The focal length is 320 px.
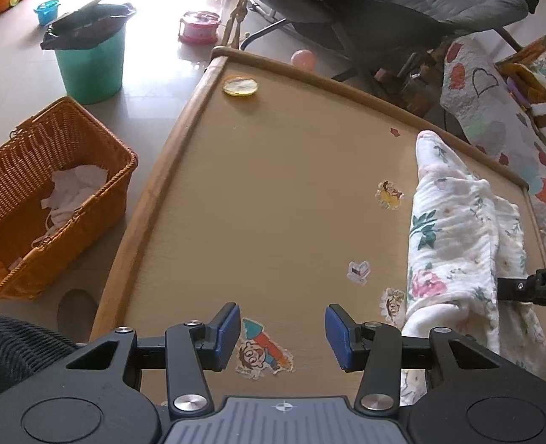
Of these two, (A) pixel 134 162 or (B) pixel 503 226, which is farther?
(A) pixel 134 162

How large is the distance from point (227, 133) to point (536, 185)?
0.874 m

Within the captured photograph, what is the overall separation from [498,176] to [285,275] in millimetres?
371

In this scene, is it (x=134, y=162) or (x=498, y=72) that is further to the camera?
(x=498, y=72)

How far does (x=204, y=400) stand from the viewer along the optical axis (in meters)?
0.060

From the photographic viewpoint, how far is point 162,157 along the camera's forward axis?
8.88 inches

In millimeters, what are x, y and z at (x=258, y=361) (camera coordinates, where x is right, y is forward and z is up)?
(-9, 176, -83)

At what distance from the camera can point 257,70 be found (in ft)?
1.041

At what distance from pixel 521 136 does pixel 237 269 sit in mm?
975

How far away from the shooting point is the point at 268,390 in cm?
16.8

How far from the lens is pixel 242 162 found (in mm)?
249

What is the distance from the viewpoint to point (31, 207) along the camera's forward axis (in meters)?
0.597

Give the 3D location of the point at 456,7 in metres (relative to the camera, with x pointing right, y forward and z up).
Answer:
(0.558, 0.693, 0.680)

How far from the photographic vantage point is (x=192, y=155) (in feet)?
0.784

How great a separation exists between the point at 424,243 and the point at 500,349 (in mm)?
133

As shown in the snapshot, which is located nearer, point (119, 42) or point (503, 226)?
point (503, 226)

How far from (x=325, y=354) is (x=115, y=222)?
588 mm

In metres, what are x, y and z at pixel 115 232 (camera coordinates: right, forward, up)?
(-0.346, 0.633, -0.020)

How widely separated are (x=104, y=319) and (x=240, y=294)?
0.086 meters

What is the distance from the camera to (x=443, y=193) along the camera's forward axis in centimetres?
25.0

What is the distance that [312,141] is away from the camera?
284 mm

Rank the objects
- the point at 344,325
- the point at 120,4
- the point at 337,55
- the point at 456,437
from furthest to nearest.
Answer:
the point at 337,55, the point at 120,4, the point at 344,325, the point at 456,437

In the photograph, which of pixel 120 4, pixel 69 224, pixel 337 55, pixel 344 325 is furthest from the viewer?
pixel 337 55
